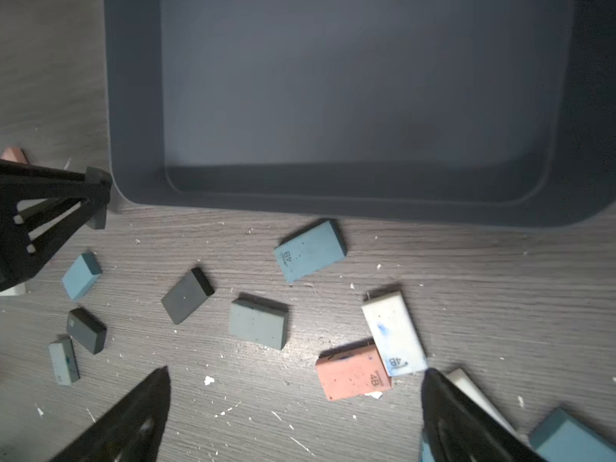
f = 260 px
camera range to the point at column 549, row 373 (cm): 14
distance to the point at column 141, row 183 minus distance to the point at column 551, row 72 (cm): 6
spatial distance the point at column 551, row 72 to the point at column 243, row 355 (cm): 25
